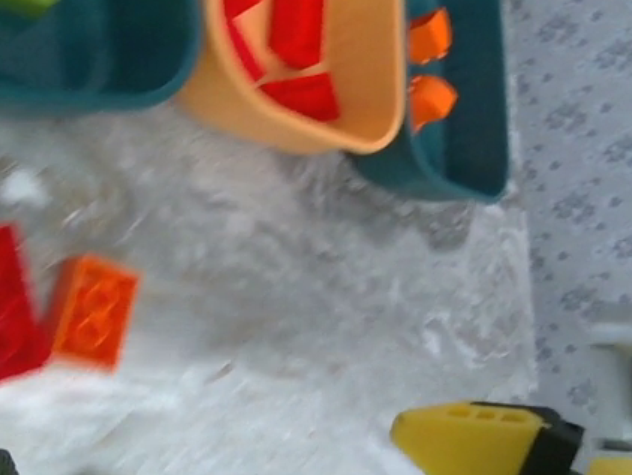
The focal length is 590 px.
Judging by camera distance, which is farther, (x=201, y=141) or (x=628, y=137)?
(x=628, y=137)

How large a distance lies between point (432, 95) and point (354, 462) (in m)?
0.304

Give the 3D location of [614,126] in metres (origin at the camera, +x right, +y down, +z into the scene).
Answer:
(0.355, -0.131, 0.723)

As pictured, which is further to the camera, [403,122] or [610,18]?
[610,18]

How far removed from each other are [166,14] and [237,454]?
243 millimetres

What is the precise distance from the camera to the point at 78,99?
0.221 m

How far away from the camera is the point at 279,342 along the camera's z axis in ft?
1.239

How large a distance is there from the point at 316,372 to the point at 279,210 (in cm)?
11.3

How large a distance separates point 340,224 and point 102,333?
0.718 ft

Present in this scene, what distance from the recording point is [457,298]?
55.8 cm

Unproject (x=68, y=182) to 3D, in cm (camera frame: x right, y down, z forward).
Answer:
(-12.2, -2.7, 28.3)

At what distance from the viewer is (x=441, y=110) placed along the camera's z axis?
0.508m

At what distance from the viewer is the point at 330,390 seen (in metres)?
0.409

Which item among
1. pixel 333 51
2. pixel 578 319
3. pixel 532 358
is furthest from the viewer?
pixel 578 319

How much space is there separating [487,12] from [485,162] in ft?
0.461

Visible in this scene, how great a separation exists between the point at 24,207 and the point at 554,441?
252 mm

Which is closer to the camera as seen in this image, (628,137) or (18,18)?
(18,18)

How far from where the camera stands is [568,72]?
762 mm

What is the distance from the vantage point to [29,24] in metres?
0.275

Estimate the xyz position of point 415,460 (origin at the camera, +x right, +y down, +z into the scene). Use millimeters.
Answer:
(46, 103, 269)

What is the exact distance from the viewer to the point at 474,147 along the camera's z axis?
537 mm

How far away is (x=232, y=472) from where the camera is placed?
0.335 metres

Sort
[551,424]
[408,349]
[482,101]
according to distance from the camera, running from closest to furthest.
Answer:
[551,424] → [408,349] → [482,101]
